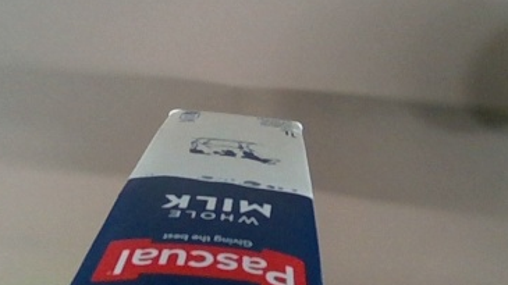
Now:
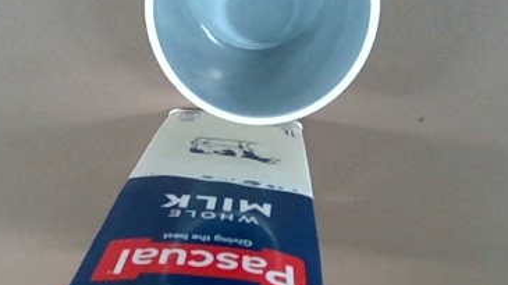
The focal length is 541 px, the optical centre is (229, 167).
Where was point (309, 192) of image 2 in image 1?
moved
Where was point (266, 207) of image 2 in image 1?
moved
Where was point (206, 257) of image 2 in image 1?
moved
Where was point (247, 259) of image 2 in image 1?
moved
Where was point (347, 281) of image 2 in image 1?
out of view
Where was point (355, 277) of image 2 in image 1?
out of view
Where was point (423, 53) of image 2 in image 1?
out of view
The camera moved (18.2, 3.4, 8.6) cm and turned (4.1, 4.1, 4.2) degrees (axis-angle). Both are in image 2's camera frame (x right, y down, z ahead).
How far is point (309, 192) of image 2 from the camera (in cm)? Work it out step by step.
In image 1: it moved, so can't triangulate
Depth ~ 19.0 cm
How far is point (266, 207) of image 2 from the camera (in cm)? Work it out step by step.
In image 1: it moved, so can't triangulate
Depth ~ 17.4 cm
